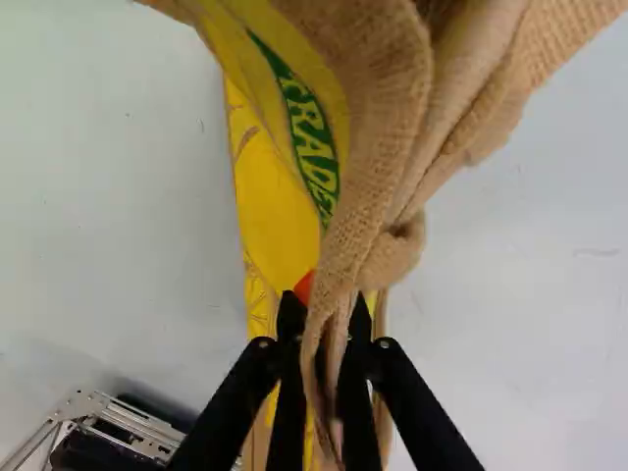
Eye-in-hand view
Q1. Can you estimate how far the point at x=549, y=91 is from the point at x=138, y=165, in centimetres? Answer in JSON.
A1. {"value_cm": 53.6}

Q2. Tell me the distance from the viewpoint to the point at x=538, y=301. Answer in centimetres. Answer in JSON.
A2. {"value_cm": 38.5}

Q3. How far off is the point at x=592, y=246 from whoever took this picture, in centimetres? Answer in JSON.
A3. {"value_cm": 35.3}

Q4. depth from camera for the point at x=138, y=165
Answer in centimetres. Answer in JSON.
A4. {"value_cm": 31.1}

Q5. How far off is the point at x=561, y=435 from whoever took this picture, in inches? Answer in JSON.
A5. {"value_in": 20.0}

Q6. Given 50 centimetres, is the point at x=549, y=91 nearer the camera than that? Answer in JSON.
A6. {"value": true}

